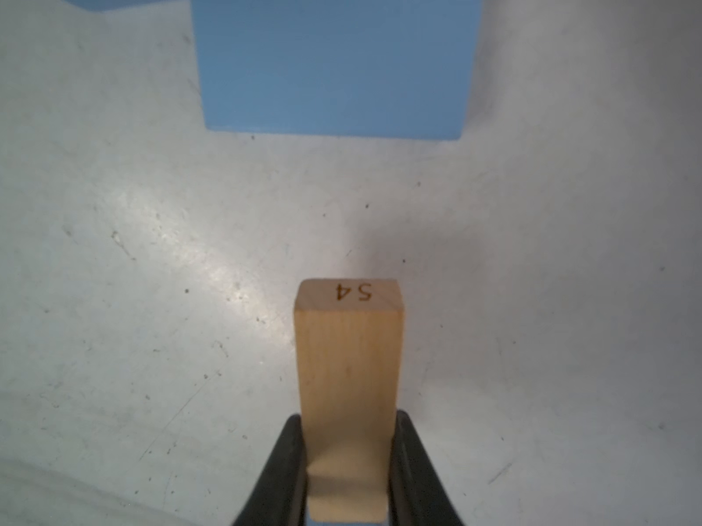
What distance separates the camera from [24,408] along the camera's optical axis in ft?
0.405

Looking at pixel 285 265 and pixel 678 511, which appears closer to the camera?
pixel 285 265

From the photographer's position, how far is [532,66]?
74mm

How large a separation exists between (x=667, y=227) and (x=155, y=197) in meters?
0.152

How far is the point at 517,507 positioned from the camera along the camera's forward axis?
12.7 cm

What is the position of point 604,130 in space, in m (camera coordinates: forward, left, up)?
(0.078, -0.067, 0.033)

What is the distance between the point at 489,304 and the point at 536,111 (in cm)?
5.3

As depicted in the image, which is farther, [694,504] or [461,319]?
[694,504]

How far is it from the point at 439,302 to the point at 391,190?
0.124ft

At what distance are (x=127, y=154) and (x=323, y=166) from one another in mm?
57

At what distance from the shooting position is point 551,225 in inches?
3.42

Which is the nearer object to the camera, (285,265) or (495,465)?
(285,265)

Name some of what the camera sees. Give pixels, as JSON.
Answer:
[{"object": "tan wood block", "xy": [349, 360]}]

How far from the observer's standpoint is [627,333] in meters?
0.097

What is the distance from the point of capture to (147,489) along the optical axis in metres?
0.137

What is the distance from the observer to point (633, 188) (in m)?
0.082

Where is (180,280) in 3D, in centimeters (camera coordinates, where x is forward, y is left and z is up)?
(9.9, 5.7, -0.6)

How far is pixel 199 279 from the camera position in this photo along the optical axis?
9.9cm
